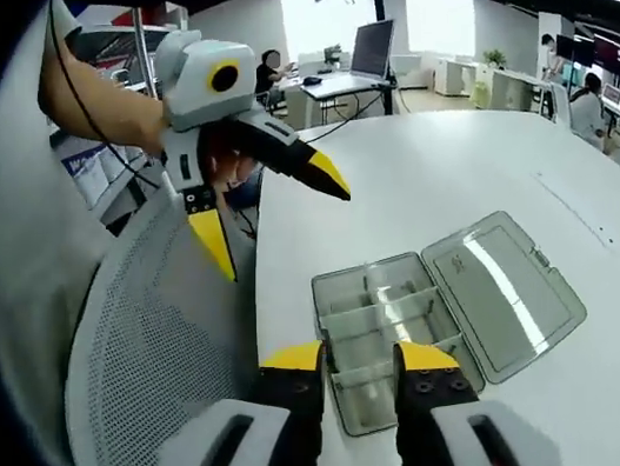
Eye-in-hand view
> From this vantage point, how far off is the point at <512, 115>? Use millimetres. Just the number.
683
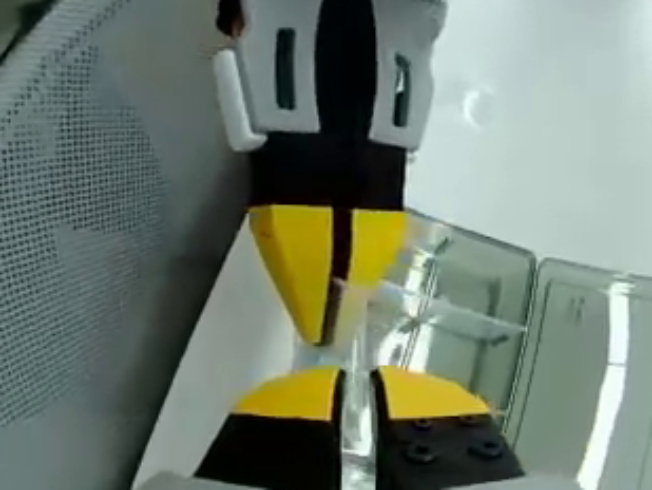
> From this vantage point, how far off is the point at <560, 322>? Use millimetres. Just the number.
264
